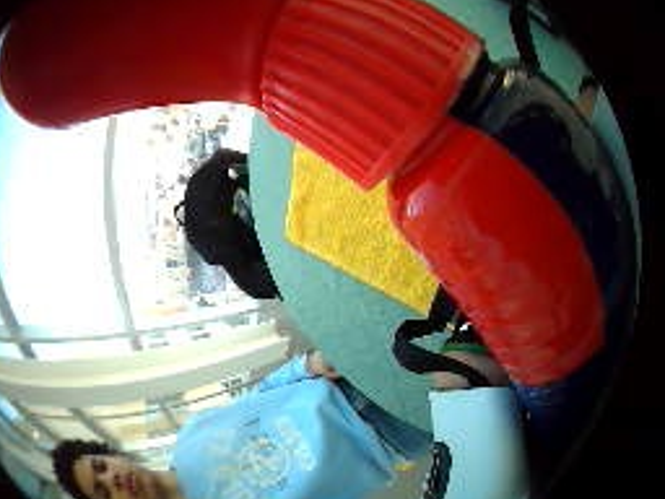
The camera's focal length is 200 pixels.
**Question:** Compute the norm of the vector from pixel (x=406, y=398) to pixel (x=211, y=219). I need it in mm. Roughly is fine.
**Answer:** 672

**Question:** how about pixel (x=302, y=175), is it farther than 190 mm from the camera
True or false?
**Answer:** True

**Question:** How far is pixel (x=357, y=328) from me, looking through this camera? I need it in mm. Roughly is fine.
**Answer:** 276

**Question:** Is pixel (x=211, y=219) nearer than 810 mm to the camera or not? True or false?
**Answer:** True

**Question:** Is pixel (x=406, y=398) or is pixel (x=292, y=165) the farther one from the camera?
**Answer:** pixel (x=292, y=165)

**Question:** Checking: how far is pixel (x=338, y=206) from my camera right now? I need it in mm. Roughly is fine.
**Answer:** 283

**Question:** Estimate how far from the lens pixel (x=253, y=258) is. I need it in mm. Roughly is fine.
**Answer:** 677

**Question:** Say how far pixel (x=292, y=165) is from pixel (x=357, y=328). I need it in mm. Roughly is fine.
**Answer:** 296

